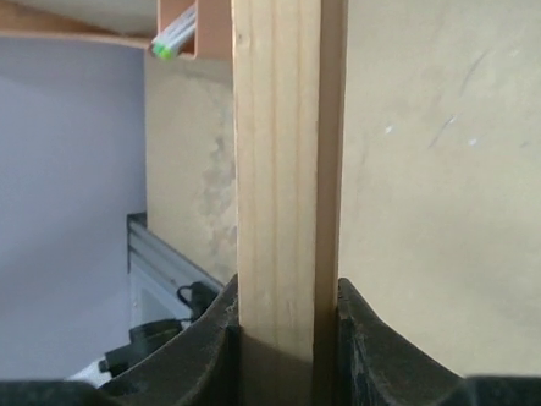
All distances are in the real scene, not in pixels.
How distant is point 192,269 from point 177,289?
1.99 inches

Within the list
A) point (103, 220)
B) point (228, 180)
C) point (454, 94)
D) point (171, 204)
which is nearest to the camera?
point (454, 94)

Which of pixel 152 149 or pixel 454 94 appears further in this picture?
pixel 152 149

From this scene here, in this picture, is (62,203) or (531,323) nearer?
(531,323)

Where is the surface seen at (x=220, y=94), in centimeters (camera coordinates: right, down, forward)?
(-5.2, -11.3, 57.0)

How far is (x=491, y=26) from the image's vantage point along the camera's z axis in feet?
1.061

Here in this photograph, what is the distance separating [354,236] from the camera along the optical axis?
1.457ft

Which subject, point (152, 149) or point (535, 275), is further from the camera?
point (152, 149)

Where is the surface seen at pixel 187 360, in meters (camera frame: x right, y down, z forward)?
(-0.014, 0.026, 0.087)

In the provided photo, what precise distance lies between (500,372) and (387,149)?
17.9cm

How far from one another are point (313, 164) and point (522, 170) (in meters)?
0.269

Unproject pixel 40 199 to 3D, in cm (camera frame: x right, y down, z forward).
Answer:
(-30.4, -0.3, 72.0)

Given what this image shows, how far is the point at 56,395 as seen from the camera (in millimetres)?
36

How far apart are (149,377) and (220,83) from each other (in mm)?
512

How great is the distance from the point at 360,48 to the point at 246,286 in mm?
343

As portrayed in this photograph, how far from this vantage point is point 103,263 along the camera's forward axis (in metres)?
0.804

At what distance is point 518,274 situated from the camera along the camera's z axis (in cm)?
33.1

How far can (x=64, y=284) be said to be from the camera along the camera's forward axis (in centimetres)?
77.6

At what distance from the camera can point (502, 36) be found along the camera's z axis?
0.319 meters

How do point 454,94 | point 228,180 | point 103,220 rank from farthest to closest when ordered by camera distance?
point 103,220 > point 228,180 > point 454,94

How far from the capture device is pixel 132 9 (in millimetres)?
539

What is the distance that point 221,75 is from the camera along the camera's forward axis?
56.5 centimetres

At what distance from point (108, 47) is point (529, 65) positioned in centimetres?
55.5
